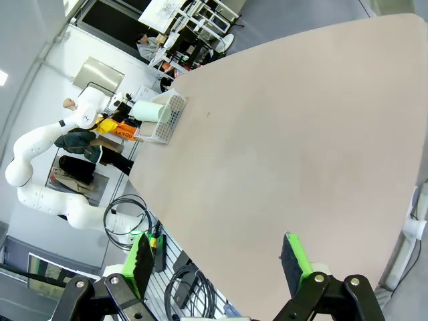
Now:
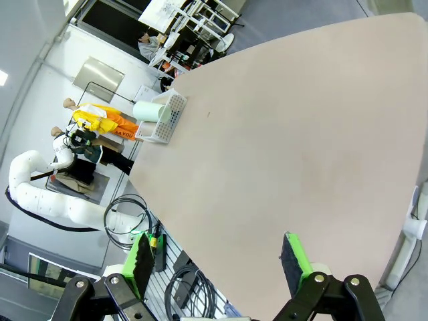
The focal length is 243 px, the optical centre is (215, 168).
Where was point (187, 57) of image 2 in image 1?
[187, 57]
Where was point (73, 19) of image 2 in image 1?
[73, 19]
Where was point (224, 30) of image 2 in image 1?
[224, 30]
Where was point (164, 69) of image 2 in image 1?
[164, 70]
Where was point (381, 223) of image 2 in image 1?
[381, 224]
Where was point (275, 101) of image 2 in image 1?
[275, 101]
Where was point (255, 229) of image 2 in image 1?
[255, 229]
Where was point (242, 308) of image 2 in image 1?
[242, 308]
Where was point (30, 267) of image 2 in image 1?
[30, 267]
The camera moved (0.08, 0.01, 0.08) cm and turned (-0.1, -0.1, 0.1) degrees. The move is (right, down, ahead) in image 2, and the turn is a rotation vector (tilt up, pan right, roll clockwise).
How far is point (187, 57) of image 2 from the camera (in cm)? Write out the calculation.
In image 1: (187, 57)
Lens distortion: too large to triangulate
Depth: about 302.1 cm
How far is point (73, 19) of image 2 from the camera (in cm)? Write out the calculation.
In image 1: (73, 19)
Lens distortion: too large to triangulate
Depth: about 326.2 cm
